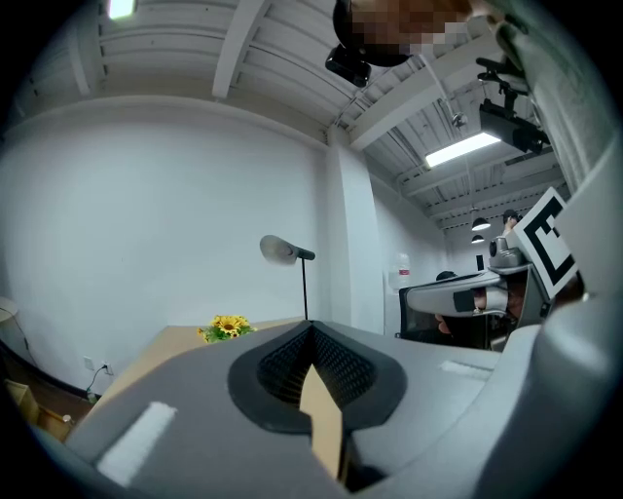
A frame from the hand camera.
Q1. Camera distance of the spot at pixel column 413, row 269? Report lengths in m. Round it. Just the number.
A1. 2.40

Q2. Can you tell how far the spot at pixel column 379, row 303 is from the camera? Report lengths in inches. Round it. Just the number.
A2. 52

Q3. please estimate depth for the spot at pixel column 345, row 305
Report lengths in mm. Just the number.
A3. 1200

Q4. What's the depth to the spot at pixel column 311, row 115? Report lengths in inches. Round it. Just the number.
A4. 56

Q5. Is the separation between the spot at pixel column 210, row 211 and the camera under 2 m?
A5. yes

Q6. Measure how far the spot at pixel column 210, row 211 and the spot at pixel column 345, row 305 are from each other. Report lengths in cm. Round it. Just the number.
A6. 130

